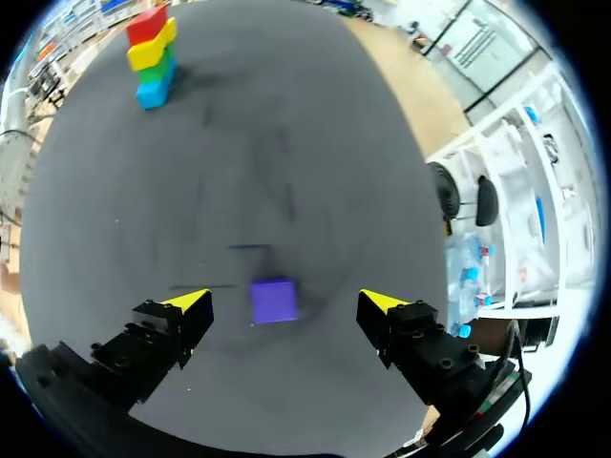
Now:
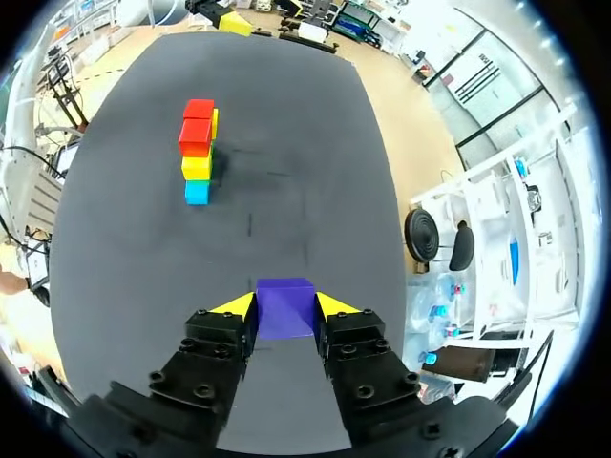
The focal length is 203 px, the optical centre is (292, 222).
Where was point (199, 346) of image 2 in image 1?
on the gripper
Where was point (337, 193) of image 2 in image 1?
[321, 87]
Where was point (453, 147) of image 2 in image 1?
[461, 112]
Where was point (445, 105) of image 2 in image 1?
[447, 73]
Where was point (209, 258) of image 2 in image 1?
[153, 156]
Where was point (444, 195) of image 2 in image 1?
[458, 151]
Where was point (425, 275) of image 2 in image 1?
[451, 236]
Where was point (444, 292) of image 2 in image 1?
[472, 254]
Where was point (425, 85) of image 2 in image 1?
[424, 54]
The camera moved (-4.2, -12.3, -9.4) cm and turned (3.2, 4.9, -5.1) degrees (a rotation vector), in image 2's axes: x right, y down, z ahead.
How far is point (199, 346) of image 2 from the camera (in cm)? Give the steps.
Match in image 1: it moves with the camera, so can't triangulate
Estimated depth ≈ 6.4 cm
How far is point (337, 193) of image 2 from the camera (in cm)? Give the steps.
Match in image 1: (321, 87)
Lens distortion: too large to triangulate
Estimated depth ≈ 34.4 cm
